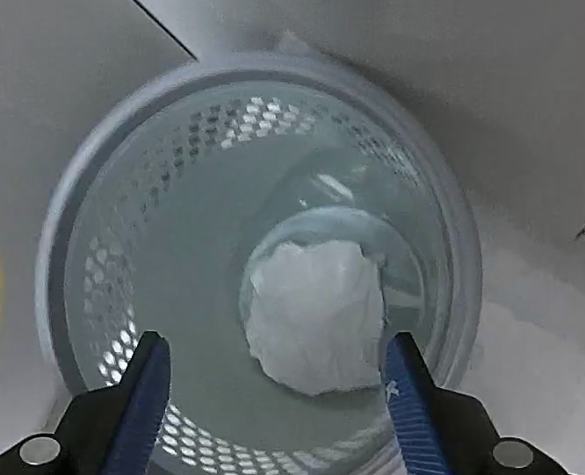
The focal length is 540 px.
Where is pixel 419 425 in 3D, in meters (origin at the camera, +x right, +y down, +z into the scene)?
(0.025, 0.037, 0.099)

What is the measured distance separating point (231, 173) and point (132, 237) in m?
0.088

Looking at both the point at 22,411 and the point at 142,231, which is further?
the point at 22,411

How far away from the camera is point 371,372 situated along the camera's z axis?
39.4cm

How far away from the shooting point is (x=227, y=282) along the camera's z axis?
444 millimetres

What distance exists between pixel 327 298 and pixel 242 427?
0.112 metres

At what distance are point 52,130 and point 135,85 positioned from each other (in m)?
0.085

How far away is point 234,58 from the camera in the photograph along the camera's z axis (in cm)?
32.0

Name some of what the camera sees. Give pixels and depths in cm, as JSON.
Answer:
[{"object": "grey perforated bin", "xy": [54, 261], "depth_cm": 31.8}, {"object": "crumpled white paper", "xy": [316, 320], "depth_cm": 40.4}]

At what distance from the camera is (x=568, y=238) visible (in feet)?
1.294

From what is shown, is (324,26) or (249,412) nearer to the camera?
(324,26)

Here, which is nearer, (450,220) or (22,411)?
(450,220)

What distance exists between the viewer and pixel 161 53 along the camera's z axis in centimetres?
42.5

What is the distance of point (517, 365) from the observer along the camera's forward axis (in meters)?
0.441

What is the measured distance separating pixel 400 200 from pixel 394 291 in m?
0.066

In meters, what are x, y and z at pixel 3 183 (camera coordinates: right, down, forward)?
(-0.207, -0.038, 0.347)

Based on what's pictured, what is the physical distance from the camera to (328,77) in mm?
314

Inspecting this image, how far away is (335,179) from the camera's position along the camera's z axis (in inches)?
14.97
